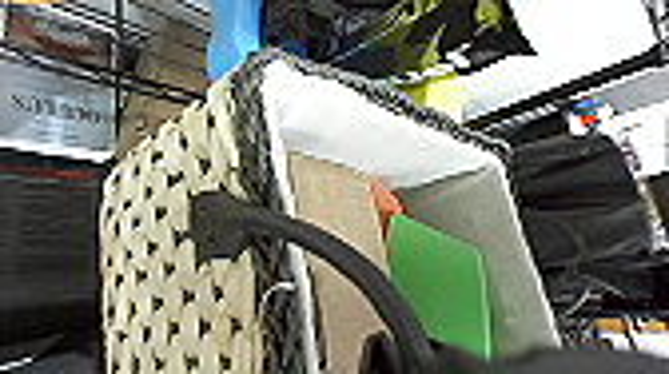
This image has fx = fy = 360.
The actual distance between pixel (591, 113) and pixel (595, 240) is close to 0.69m.
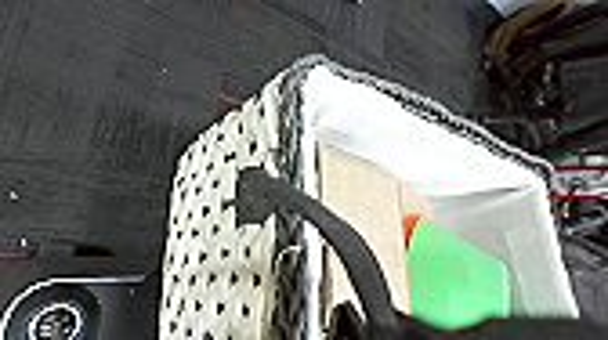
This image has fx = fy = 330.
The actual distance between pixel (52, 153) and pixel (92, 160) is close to 0.07m.
